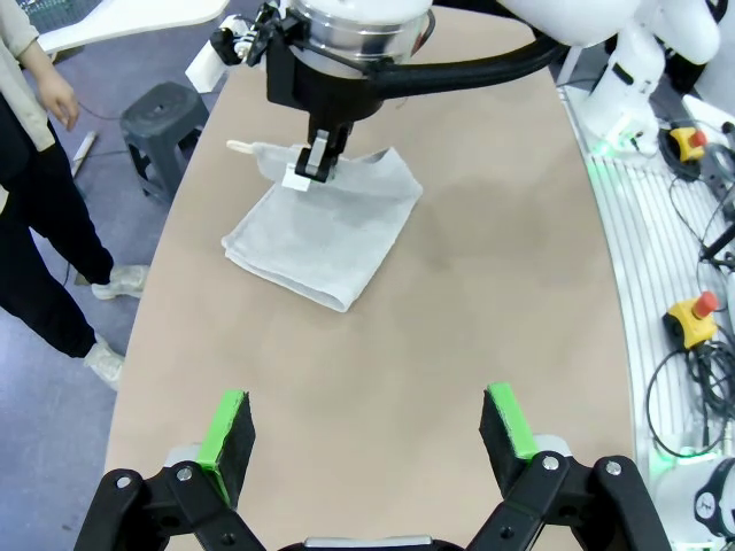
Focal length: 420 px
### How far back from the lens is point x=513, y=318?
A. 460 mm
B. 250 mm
A

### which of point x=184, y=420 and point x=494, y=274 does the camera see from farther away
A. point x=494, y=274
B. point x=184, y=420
A

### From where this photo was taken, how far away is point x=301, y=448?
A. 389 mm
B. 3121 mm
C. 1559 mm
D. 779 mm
A

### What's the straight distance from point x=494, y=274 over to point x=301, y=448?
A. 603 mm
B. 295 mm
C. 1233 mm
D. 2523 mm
B

